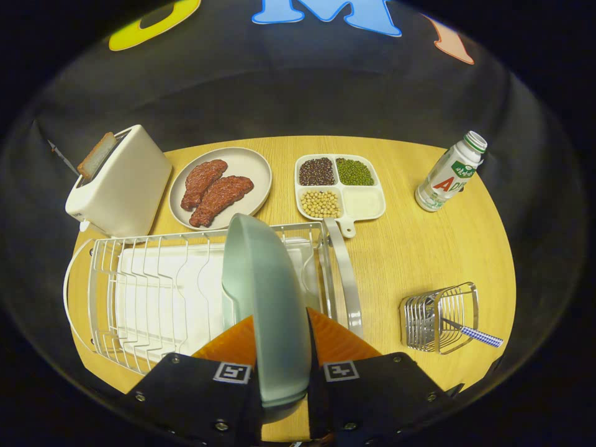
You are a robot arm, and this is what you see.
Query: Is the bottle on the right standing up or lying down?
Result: Standing upright
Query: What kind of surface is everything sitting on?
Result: A light wooden tabletop
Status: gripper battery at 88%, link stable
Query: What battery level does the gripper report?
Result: 88%
Query: From the camera's viewpoint, is the beige plate at pixel (221, 186) closer in than the white bottle at pixel (450, 172)?
Result: Nope.
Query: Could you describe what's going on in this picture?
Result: A gripper with orange fingers is holding a pale green dish above a white wire rack on a table. Around it are a toaster with bread in it, a plate of reddish-brown meat, a divided dish of beans, a white bottle and a small metal basket. Behind the table is a dark backdrop with some colourful letters at the top.
Query: In this image, is the white toaster at pixel (122, 183) over 12 cm away from the camera?
Result: Yep.
